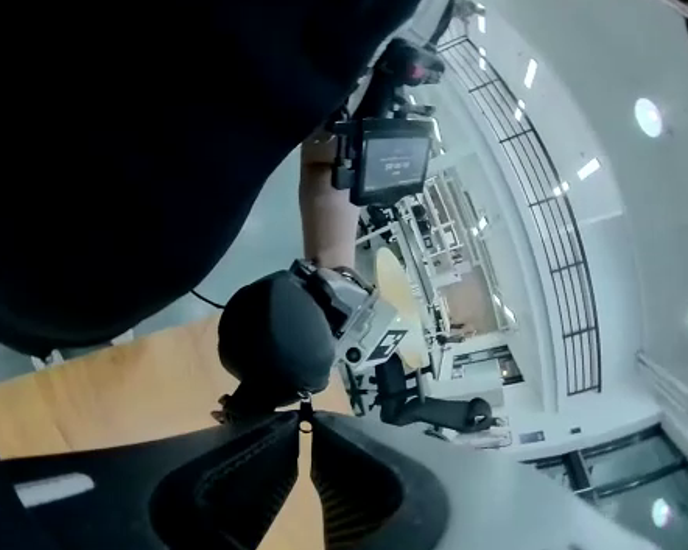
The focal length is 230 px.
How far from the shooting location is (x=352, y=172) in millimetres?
267

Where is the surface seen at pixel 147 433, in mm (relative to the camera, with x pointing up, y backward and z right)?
(-275, -268, -336)

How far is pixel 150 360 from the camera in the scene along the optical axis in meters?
0.326

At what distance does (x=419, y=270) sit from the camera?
12.645 ft

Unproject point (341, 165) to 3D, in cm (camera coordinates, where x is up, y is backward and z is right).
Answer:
(12.5, -26.0, -0.1)

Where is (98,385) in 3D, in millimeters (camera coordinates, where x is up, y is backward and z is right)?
(-173, -231, -390)

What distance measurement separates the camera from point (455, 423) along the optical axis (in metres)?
1.393

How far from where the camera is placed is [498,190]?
3.713m

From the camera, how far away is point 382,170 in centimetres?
28.2

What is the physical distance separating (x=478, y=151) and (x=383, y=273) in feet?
11.705

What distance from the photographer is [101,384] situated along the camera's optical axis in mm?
236

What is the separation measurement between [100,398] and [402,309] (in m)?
1.984

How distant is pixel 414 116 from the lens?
26.2 centimetres

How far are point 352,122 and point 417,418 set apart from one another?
1786 millimetres

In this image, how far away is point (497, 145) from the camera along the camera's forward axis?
357.2cm
